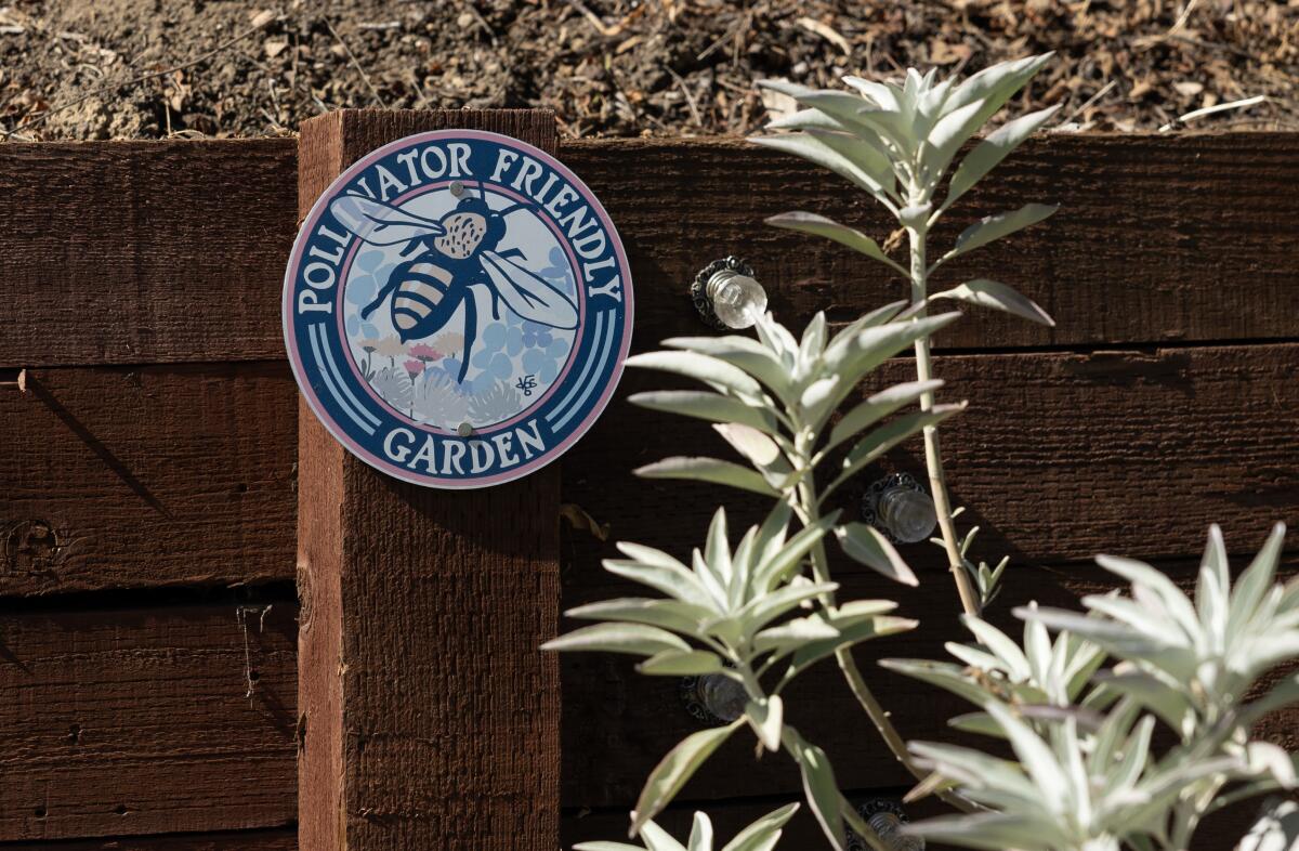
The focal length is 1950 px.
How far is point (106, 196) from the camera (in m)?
1.33
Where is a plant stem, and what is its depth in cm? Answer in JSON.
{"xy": [930, 431], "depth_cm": 121.8}
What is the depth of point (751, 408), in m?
1.11
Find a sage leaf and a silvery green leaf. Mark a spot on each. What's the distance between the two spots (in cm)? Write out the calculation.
Sage leaf: at (618, 639), depth ≈ 109.8 cm
Silvery green leaf: at (707, 407), depth ≈ 109.0 cm
Gap across the image ≈ 14.0 cm
Depth gap = 109.8 − 109.0 = 0.8 cm
Straight-line distance = √(gap across the image² + depth gap²) = √(14.0² + 0.8²) = 14.0 cm
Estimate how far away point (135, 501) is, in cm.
134.2
